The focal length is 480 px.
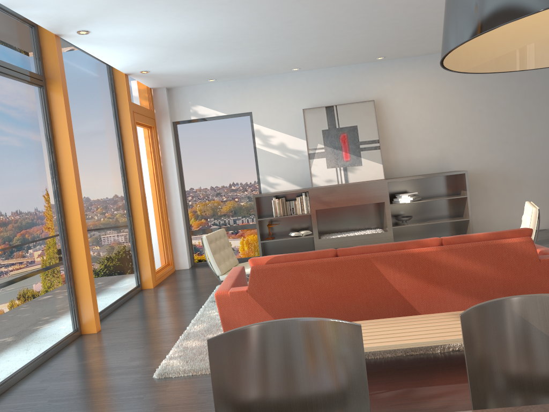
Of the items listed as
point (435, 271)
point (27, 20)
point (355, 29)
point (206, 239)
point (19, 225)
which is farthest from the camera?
point (355, 29)

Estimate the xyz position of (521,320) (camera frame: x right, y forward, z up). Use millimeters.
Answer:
(789, 1516, -378)

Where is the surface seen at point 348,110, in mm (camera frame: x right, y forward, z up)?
(1235, 7965, 1525)

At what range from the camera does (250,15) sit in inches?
198

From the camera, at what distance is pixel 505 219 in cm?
810

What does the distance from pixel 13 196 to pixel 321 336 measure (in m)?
3.66

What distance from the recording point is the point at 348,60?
25.4ft

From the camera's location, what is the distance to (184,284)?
7.01 meters

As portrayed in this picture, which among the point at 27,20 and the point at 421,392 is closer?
the point at 421,392

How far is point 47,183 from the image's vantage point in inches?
188

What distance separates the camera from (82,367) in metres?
4.08

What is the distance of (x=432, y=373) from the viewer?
3189 mm

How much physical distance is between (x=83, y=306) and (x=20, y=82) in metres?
2.33

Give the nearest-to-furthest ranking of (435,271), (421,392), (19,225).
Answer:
1. (421,392)
2. (435,271)
3. (19,225)

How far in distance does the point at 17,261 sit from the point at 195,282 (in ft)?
10.4

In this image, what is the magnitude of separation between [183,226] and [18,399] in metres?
4.83

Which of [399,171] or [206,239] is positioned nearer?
[206,239]

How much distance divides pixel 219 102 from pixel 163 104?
0.95 metres

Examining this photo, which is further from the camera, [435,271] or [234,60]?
[234,60]

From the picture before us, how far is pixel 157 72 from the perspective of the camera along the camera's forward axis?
6988 millimetres

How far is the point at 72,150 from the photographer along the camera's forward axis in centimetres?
499

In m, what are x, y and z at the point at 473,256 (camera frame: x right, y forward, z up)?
(1.41, 3.37, -0.39)

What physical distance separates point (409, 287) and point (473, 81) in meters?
5.75
